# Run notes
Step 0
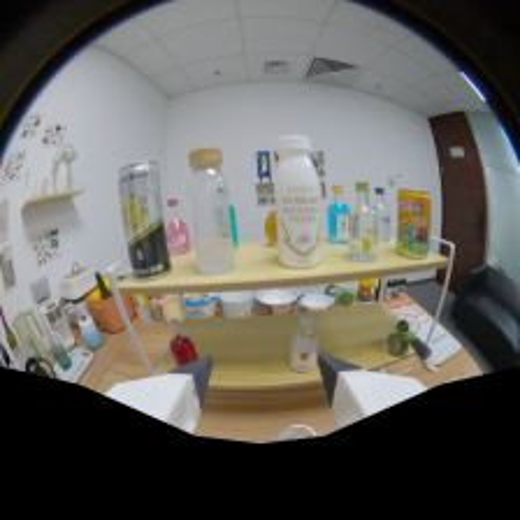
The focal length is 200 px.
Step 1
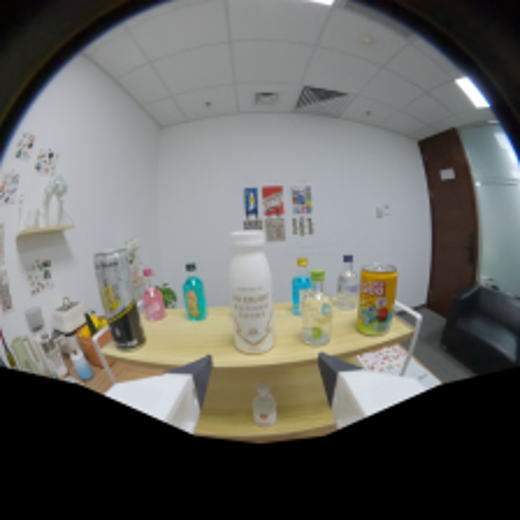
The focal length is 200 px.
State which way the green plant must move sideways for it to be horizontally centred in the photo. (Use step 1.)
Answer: Right.
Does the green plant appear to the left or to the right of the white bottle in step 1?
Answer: Left.
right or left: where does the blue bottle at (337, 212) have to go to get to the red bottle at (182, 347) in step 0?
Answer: Left.
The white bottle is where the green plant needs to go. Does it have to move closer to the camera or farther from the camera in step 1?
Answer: Closer.
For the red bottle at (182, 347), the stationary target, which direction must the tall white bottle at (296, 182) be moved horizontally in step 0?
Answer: Left.
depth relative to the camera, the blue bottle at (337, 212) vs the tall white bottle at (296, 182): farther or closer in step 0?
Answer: Farther.
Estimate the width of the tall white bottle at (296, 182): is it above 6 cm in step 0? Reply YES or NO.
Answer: NO.
